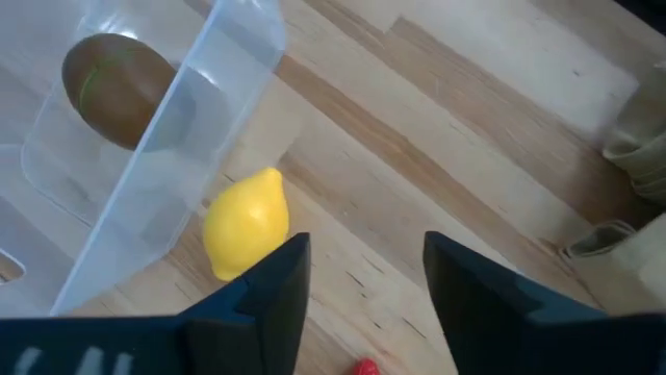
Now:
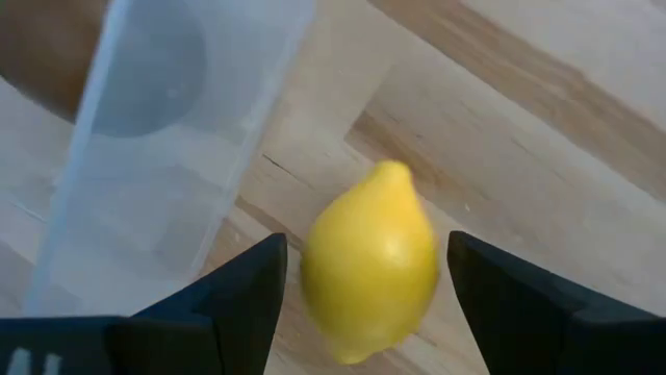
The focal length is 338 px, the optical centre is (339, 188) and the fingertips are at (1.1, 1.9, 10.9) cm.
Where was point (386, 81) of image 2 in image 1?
[302, 135]
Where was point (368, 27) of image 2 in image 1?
[293, 104]
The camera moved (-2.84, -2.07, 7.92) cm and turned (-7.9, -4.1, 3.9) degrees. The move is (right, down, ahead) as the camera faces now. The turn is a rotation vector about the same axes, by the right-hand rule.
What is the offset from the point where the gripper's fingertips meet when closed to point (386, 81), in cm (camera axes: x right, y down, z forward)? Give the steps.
In image 1: (302, 135)
Lens distortion: small
With the camera's turn undone = (302, 135) rotated by (7.9, 4.1, -3.9) degrees = (320, 88)
Parallax in x = 320 - 386 = -66 px
Pixels from centre = 320 - 339 = -19 px
Depth = (focal length * move right - pixels from centre * move ahead) / parallax = (338 * (-2.84) - (-19) * 7.92) / (-66) = (-959.92 - (-150.48)) / (-66) = -809.44 / (-66) = 12.3 cm
Right of the camera = (x - centre x) * depth / focal length = (386 - 339) * 12.3 / 338 = 1.7 cm
Down from the camera = (y - centre y) * depth / focal length = (81 - 188) * 12.3 / 338 = -3.9 cm
From the fingertips = (right, down, depth) - fingertips = (1.7, -3.9, 12.3) - (1.1, 1.9, 10.9) = (0.6, -5.8, 1.4) cm
If I closed now, would that point be between the fingertips? no
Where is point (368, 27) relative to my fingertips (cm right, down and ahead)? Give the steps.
In image 1: (293, 104)
Lens distortion: small
With the camera's turn undone = (293, 104) rotated by (7.9, 4.1, -3.9) degrees = (309, 56)
Parallax in x = 309 - 368 = -59 px
Pixels from centre = 309 - 339 = -30 px
Depth = (focal length * move right - pixels from centre * move ahead) / parallax = (338 * (-2.84) - (-30) * 7.92) / (-59) = (-959.92 - (-237.6)) / (-59) = -722.32 / (-59) = 12.2 cm
Right of the camera = (x - centre x) * depth / focal length = (368 - 339) * 12.2 / 338 = 1.0 cm
Down from the camera = (y - centre y) * depth / focal length = (27 - 188) * 12.2 / 338 = -5.8 cm
From the fingertips = (right, down, depth) - fingertips = (1.0, -5.8, 12.2) - (1.1, 1.9, 10.9) = (-0.1, -7.7, 1.3) cm
If I closed now, would that point be between the fingertips? no
